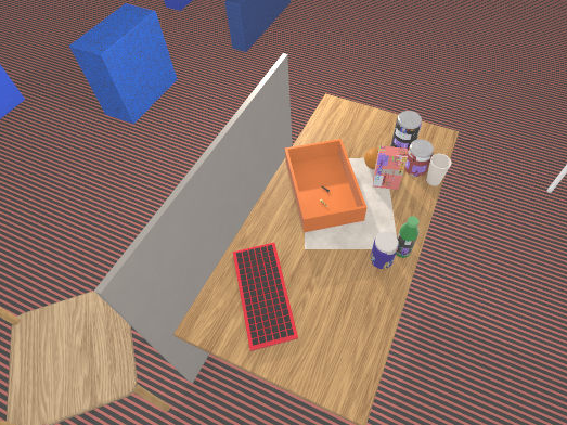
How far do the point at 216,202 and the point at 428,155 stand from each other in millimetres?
754

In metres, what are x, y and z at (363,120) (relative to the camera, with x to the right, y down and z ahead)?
(0.312, -0.356, 1.565)

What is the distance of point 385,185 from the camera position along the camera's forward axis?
1.364m

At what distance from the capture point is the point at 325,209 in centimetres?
133.6

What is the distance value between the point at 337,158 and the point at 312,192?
0.176 m

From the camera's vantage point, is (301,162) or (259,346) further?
(301,162)

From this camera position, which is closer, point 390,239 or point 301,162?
point 390,239

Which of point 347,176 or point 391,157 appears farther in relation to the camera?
point 347,176

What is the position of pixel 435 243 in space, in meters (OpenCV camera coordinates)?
(0.844, 0.171, 2.238)

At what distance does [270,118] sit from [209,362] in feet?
3.789

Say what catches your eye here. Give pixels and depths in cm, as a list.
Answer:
- cup (437, 172): 130.6 cm
- jar (384, 249): 112.0 cm
- bottle (408, 236): 113.0 cm
- keyboard (263, 297): 116.4 cm

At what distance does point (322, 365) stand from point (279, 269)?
0.294 meters

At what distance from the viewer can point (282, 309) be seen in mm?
1145

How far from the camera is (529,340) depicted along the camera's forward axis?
75.43 inches

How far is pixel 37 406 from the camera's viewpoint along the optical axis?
1463 mm

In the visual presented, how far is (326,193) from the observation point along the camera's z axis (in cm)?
137.3

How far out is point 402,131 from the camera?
1.363m

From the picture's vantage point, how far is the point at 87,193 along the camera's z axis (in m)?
2.566
